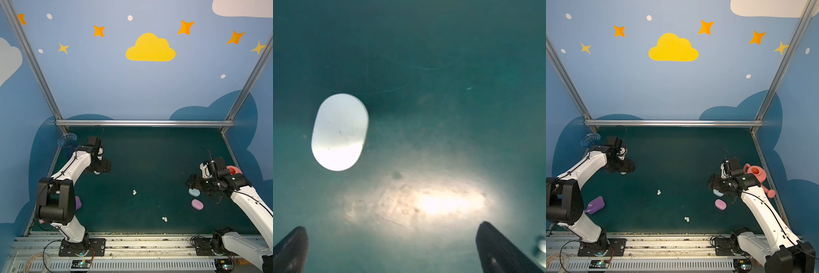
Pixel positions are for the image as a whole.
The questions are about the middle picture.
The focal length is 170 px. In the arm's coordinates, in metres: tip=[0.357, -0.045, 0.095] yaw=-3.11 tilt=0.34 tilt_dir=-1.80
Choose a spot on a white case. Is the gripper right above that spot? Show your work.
White case: pixel (339, 132)
Going straight down, the gripper lands at: (381, 171)
Gap right in the picture ~ -0.036 m
Gap up in the picture ~ 0.042 m
Picture right, in the arm's axes = (cos(yaw), sin(yaw)) = (cos(-3.11), sin(-3.11)) = (-1.000, -0.032)
Picture up, in the arm's axes = (-sin(yaw), cos(yaw)) = (0.032, -1.000)
Move = gap right * picture right + gap up * picture up = -0.036 * (-1.000, -0.032) + 0.042 * (0.032, -1.000) = (0.037, -0.041) m
Goal = tip + move = (0.357, -0.045) + (0.037, -0.041) = (0.394, -0.086) m
Distance to move = sqrt(0.037**2 + (-0.041)**2) = 0.055 m
Lined up (within 0.02 m)? 0.055 >= 0.02, so no
